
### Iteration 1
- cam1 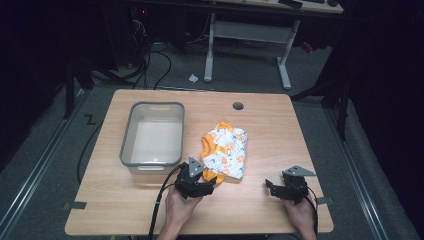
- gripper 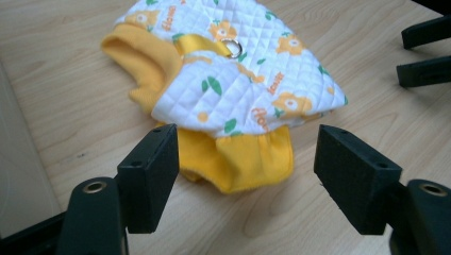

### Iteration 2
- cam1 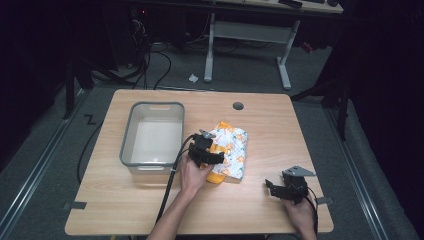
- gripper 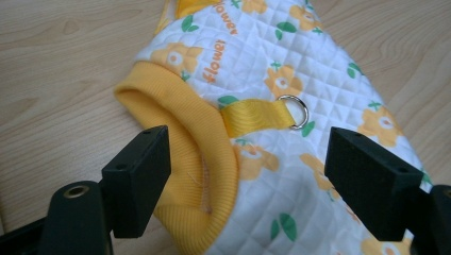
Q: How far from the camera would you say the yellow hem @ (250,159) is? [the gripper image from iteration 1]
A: 0.129 m
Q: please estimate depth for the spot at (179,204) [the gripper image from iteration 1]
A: 0.147 m
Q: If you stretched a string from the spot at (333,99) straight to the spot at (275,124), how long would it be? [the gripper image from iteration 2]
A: 0.050 m
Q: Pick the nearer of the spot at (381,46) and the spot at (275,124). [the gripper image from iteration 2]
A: the spot at (275,124)
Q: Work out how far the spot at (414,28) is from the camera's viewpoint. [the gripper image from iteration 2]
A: 0.245 m
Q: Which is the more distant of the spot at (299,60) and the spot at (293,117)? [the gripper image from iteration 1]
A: the spot at (299,60)
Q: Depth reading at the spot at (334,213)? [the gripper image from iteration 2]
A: 0.112 m
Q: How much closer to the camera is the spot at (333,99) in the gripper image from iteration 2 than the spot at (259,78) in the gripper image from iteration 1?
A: 0.031 m
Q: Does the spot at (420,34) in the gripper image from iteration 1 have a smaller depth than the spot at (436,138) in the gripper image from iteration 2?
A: no
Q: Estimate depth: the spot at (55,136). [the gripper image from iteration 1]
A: 0.169 m
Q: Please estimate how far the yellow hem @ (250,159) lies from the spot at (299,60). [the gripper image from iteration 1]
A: 0.110 m
